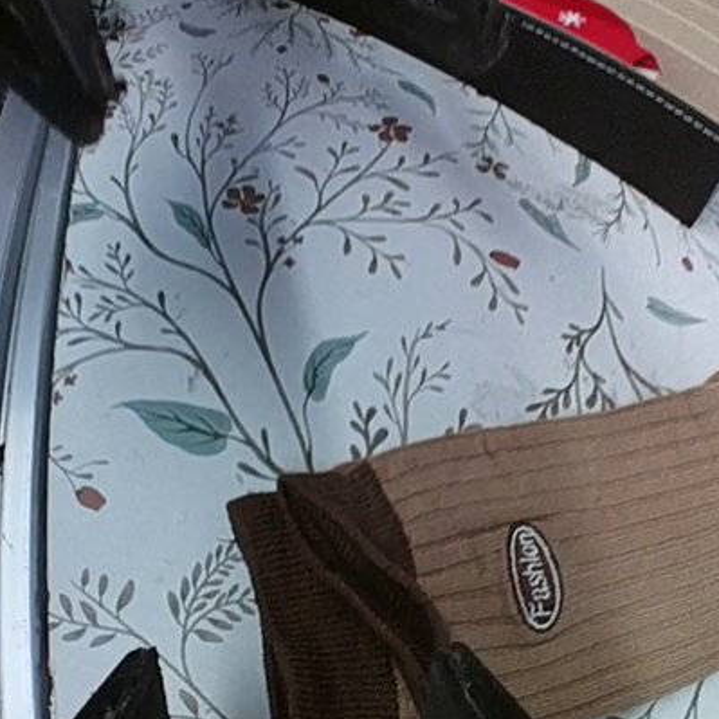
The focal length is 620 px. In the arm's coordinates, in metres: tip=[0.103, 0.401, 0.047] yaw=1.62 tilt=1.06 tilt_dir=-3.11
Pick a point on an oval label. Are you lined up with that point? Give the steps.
Oval label: at (536, 581)
Where the gripper would land if lowered vertically: (295, 689)
Error right in the image: about 0.058 m
Error up in the image: about 0.022 m
Image right, in the arm's axes = (cos(yaw), sin(yaw)) = (cos(1.62), sin(1.62)) = (-0.049, 0.999)
Image up, in the arm's axes = (-sin(yaw), cos(yaw)) = (-0.999, -0.049)
Move = error right * image right + error up * image up = 0.058 * (-0.049, 0.999) + 0.022 * (-0.999, -0.049) = (-0.025, 0.057) m
Goal = tip + move = (0.103, 0.401) + (-0.025, 0.057) = (0.078, 0.458) m
Length of the move = sqrt((-0.025)^2 + 0.057^2) = 0.062 m
Lined up (within 0.02 m)? 0.062 >= 0.02, so no
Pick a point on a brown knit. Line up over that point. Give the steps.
Brown knit: at (696, 516)
Where the gripper would land if lowered vertically: (295, 689)
Error right in the image: about 0.114 m
Error up in the image: about 0.033 m
Image right, in the arm's axes = (cos(yaw), sin(yaw)) = (cos(1.62), sin(1.62)) = (-0.049, 0.999)
Image up, in the arm's axes = (-sin(yaw), cos(yaw)) = (-0.999, -0.049)
Move = error right * image right + error up * image up = 0.114 * (-0.049, 0.999) + 0.033 * (-0.999, -0.049) = (-0.039, 0.112) m
Goal = tip + move = (0.103, 0.401) + (-0.039, 0.112) = (0.064, 0.513) m
Length of the move = sqrt((-0.039)^2 + 0.112^2) = 0.119 m
Lined up to begin with (within 0.02 m)? 0.119 >= 0.02, so no
